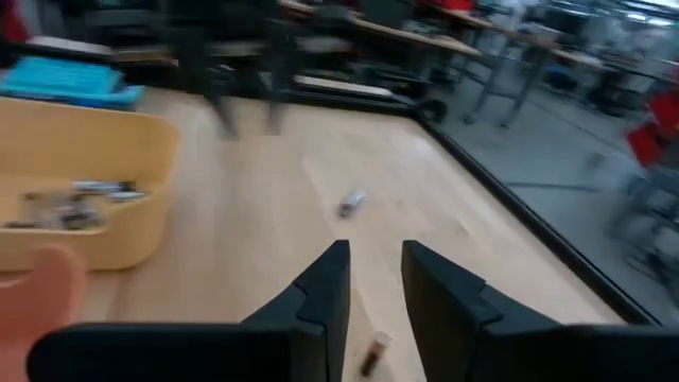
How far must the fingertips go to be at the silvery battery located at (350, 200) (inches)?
11.7 inches

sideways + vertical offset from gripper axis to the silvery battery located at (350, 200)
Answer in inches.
left: 0.1 inches, down: 3.7 inches

